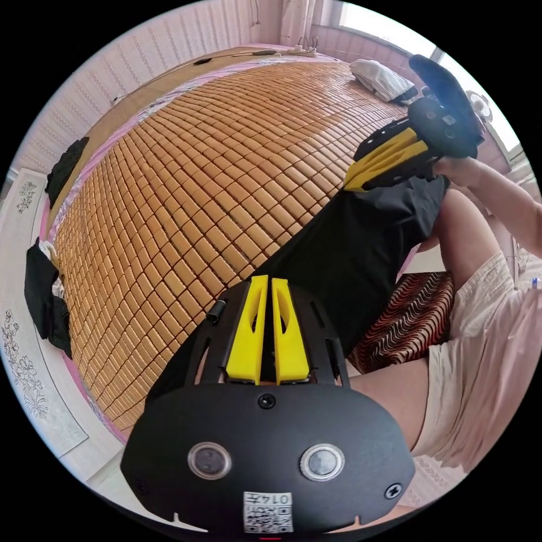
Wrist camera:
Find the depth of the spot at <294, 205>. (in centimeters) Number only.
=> 23.8
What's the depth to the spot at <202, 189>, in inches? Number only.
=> 9.3
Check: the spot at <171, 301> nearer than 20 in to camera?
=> yes
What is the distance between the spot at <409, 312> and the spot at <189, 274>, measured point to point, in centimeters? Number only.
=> 49.0
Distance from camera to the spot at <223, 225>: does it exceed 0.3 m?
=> no
